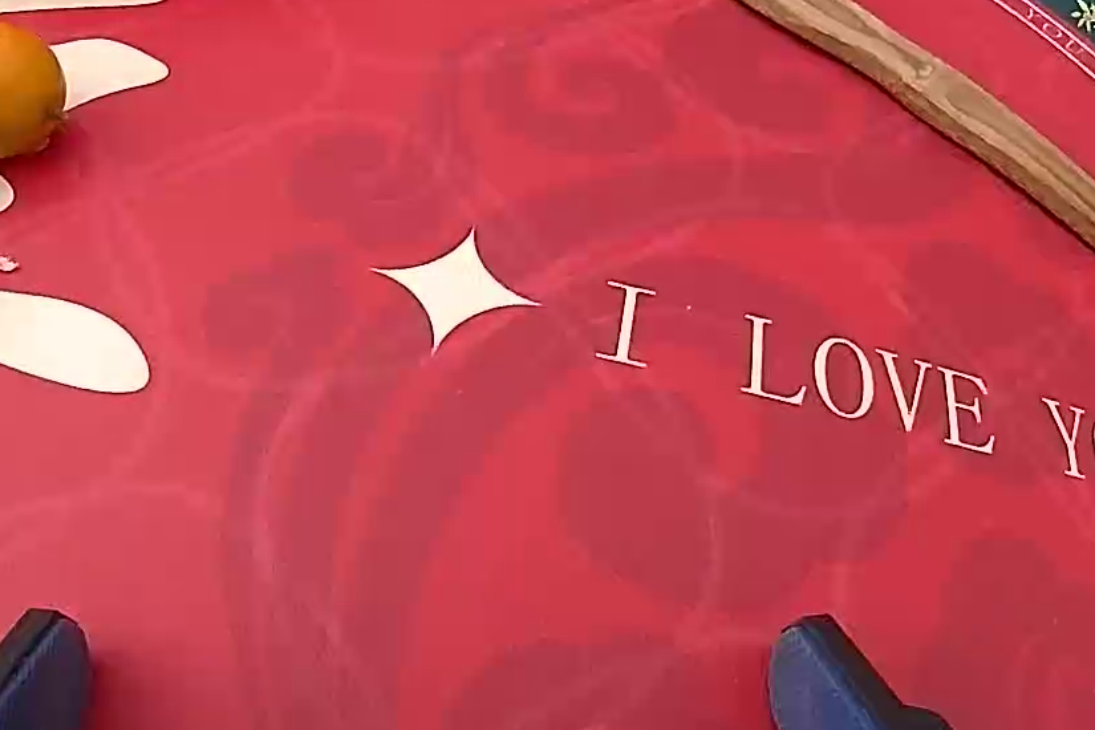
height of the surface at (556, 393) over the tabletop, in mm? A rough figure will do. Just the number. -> 0
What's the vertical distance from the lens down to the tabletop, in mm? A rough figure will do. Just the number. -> 116
